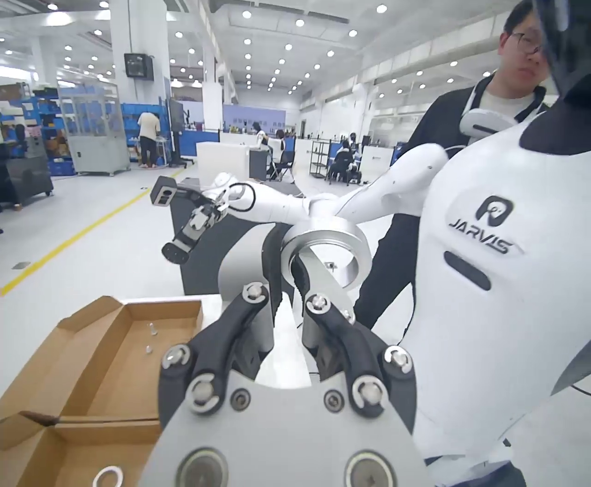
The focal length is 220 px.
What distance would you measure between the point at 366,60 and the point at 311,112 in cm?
218.3

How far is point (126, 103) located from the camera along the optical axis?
4.471 metres

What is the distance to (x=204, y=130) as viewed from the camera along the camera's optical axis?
5925 millimetres

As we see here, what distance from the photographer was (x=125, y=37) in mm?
3860

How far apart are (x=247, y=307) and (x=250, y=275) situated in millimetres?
19

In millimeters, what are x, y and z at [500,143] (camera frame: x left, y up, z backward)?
(-257, 125, -247)

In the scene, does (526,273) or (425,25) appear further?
(425,25)

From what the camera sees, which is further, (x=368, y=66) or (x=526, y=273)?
(x=368, y=66)

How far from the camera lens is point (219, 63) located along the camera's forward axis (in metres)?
5.954

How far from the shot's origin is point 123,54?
395.0 centimetres

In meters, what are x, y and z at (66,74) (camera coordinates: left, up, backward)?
(5.113, 3.966, -4.497)

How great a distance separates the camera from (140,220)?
2.994 meters

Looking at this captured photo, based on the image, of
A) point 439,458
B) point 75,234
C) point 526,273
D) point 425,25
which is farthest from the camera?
point 425,25

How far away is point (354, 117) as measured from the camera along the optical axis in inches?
252.41

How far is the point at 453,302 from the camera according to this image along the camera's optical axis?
279 millimetres

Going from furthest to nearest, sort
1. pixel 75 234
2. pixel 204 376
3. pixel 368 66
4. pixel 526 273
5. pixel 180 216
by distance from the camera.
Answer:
pixel 368 66 > pixel 75 234 > pixel 180 216 > pixel 526 273 > pixel 204 376

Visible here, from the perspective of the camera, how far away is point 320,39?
18.932 feet

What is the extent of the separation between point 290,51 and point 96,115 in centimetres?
520.1

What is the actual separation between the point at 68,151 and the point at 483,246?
22.703ft

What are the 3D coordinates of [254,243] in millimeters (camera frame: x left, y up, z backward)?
(17, 1, -111)

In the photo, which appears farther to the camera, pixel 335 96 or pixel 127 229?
pixel 335 96

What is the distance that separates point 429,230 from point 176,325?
0.682m

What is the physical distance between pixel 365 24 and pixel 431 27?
1.535 metres
